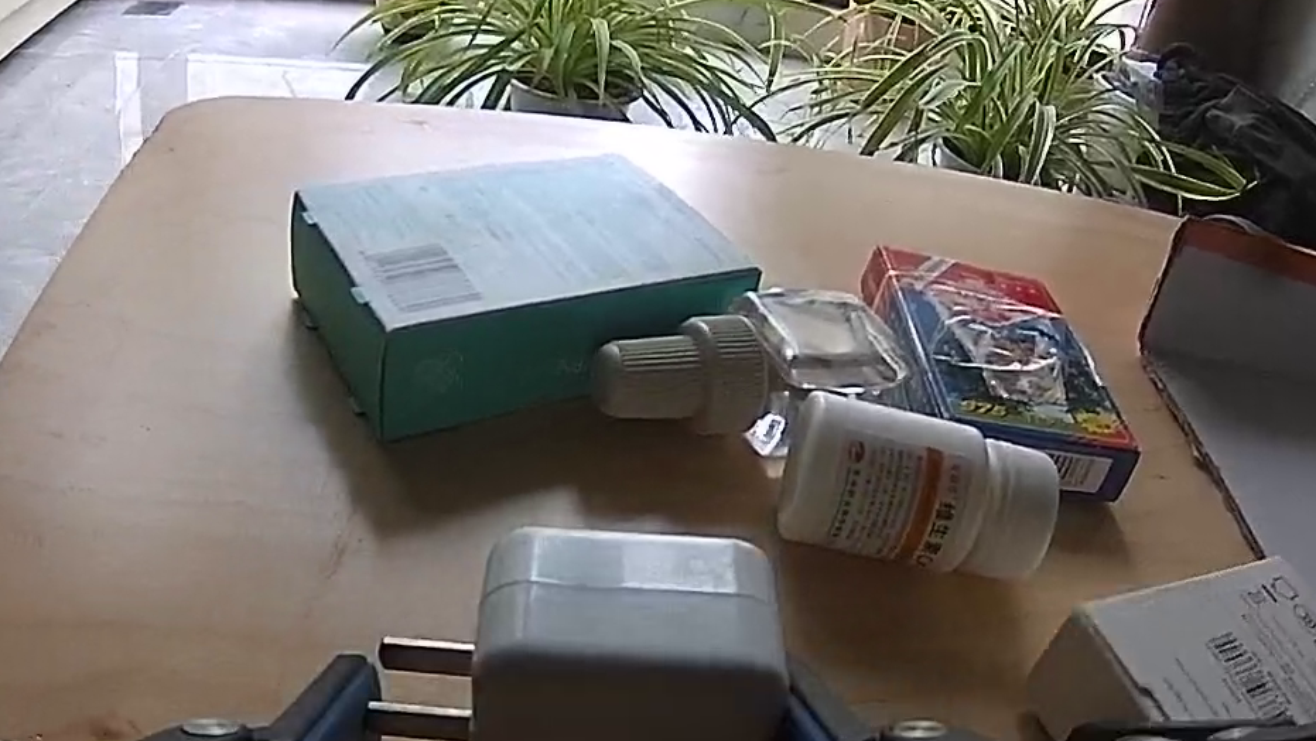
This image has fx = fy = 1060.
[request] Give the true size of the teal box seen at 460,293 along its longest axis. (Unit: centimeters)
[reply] 10.3cm
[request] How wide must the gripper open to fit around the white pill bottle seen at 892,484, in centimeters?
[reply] 3.0cm
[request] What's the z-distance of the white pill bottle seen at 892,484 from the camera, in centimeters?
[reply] 20.3cm
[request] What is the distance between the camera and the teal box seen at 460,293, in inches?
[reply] 8.9in
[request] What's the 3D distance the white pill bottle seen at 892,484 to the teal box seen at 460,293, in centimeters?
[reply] 9.9cm
